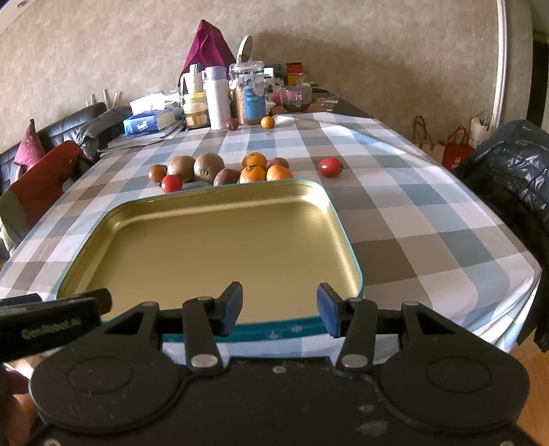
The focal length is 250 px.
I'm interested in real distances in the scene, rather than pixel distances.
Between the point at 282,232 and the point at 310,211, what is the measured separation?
0.169 ft

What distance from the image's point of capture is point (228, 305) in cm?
9.5

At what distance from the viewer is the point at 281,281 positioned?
0.795 ft

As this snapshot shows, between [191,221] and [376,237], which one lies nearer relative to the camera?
[376,237]

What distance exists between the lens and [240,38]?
4.539 ft

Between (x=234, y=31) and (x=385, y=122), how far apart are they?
1315mm

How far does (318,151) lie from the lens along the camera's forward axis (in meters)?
0.50

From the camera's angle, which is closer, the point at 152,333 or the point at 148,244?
the point at 152,333

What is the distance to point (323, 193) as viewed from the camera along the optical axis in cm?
30.7

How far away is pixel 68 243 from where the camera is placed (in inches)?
11.96

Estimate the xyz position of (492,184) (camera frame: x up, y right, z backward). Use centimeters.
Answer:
(12.8, 66.3, -59.1)

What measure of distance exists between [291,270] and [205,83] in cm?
61.6

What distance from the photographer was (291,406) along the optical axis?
0.139ft

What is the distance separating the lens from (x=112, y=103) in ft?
5.02

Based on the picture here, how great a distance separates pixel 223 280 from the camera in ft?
0.81

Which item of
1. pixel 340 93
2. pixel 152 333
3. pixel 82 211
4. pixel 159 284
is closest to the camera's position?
pixel 152 333

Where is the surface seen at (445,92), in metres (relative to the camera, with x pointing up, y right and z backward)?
(1.111, 1.376, -1.604)

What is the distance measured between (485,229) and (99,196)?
676 mm

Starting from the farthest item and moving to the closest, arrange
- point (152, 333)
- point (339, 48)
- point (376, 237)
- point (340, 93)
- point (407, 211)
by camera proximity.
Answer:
point (340, 93) → point (339, 48) → point (407, 211) → point (376, 237) → point (152, 333)

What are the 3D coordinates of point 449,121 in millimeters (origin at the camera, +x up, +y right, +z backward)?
(903, 1469, -1746)

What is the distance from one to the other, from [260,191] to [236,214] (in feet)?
0.15

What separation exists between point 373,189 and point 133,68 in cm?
194.5

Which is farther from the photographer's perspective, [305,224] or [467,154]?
[467,154]
